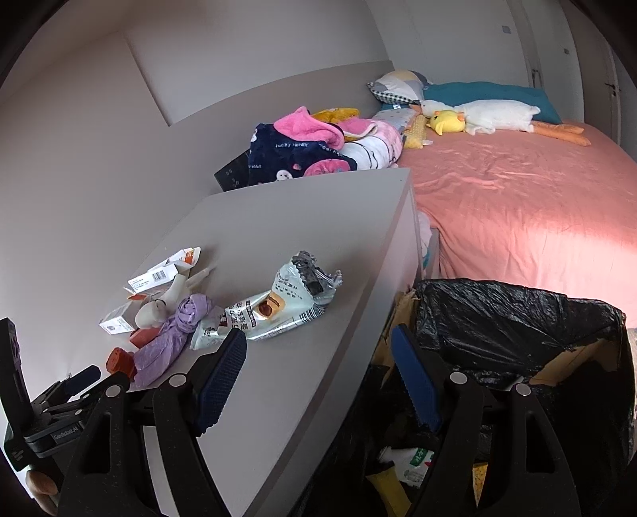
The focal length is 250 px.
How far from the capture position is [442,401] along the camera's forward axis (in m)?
0.06

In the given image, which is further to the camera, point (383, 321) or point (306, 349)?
point (383, 321)

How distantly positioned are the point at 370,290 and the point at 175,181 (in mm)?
531

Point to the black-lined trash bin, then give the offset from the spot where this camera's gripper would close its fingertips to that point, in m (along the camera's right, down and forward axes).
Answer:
(518, 314), offset (0.234, 0.019, 0.084)

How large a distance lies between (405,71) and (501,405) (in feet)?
6.96

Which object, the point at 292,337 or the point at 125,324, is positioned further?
the point at 125,324

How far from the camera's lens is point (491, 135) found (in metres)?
0.89

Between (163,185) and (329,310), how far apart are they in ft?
1.68

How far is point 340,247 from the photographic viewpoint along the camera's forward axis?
0.24 m

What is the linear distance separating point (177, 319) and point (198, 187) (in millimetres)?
462

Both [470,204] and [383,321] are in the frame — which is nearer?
[383,321]

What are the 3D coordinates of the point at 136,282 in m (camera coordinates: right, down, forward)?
(-0.256, 0.021, 0.274)

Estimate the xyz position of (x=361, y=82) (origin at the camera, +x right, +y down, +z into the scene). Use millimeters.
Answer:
(282, -1212, 1255)

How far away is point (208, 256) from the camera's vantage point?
32.6 centimetres

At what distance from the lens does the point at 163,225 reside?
1.584 ft

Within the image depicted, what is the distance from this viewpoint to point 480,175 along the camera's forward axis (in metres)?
0.70

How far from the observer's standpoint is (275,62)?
66.9cm

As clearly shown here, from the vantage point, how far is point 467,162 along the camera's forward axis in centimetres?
78.3
